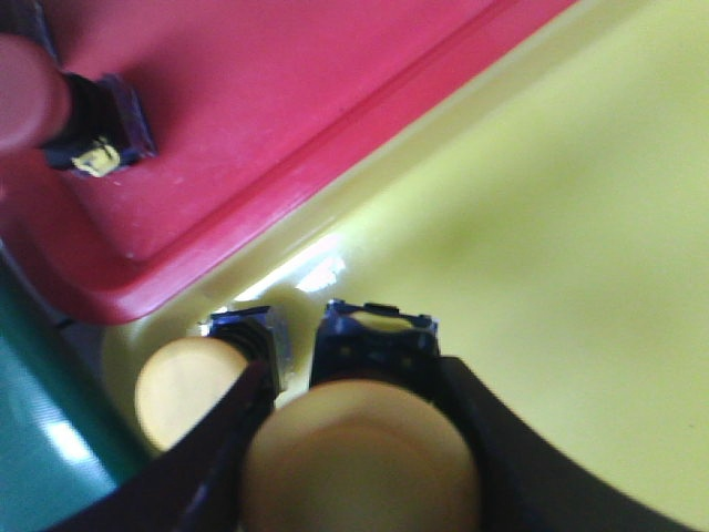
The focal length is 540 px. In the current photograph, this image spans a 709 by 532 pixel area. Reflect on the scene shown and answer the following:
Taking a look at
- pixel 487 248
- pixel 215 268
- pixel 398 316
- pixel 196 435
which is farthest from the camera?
pixel 487 248

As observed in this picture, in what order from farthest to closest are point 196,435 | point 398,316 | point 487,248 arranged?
1. point 487,248
2. point 398,316
3. point 196,435

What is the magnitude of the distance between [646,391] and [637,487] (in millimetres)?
42

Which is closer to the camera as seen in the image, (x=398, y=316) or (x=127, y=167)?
(x=398, y=316)

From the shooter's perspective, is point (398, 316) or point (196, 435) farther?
point (398, 316)

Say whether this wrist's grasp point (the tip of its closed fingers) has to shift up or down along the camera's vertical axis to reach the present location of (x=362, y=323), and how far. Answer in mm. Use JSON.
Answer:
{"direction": "up", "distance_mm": 18}

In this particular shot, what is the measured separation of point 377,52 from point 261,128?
0.195ft

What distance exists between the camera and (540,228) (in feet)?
0.773

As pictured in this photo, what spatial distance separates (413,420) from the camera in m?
0.083

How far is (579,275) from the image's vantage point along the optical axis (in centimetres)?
23.5

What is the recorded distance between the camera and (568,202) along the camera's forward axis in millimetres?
234

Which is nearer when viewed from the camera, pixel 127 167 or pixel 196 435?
pixel 196 435

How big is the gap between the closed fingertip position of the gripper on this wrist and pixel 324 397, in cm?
3.3

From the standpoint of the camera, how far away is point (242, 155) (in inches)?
9.52

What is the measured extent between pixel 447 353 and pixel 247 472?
16.8cm

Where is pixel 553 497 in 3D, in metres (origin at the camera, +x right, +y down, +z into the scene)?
(0.024, 0.029, 0.066)

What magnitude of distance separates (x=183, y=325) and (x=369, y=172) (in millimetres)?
104

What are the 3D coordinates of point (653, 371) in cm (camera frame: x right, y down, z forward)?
(12.8, 5.0, 23.4)

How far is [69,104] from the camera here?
0.183 metres

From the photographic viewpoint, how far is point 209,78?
242 millimetres

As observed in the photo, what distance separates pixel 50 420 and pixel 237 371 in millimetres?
68

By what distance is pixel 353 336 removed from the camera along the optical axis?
110 millimetres

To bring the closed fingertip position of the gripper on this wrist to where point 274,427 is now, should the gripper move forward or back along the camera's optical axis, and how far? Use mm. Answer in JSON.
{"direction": "back", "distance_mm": 32}

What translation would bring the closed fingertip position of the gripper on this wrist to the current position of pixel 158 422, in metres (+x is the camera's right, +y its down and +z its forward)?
(-0.063, 0.021, 0.056)

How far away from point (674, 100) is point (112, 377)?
0.256 m

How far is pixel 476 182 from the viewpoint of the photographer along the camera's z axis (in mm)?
237

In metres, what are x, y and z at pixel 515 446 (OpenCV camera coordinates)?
(0.024, 0.028, 0.079)
